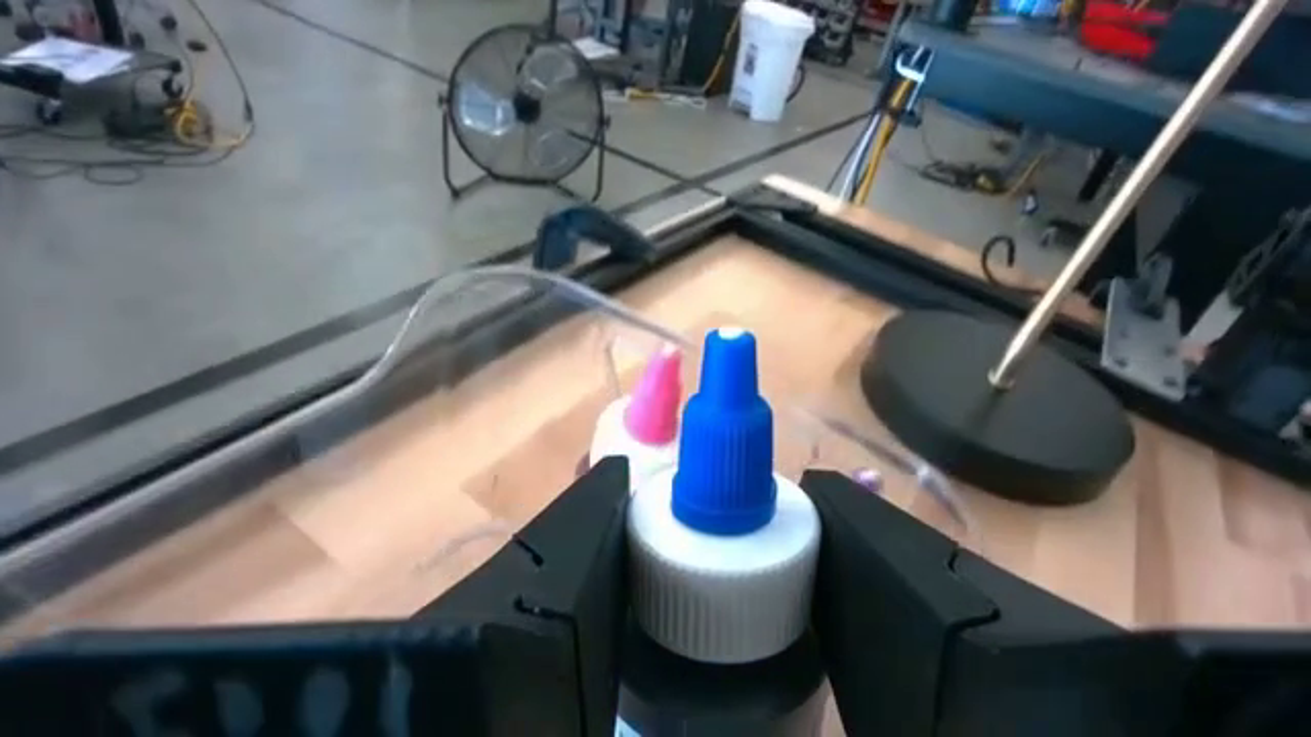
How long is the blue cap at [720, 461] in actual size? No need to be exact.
0.03 meters
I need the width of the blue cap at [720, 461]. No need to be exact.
0.01 meters
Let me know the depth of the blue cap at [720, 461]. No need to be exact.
0.08 meters
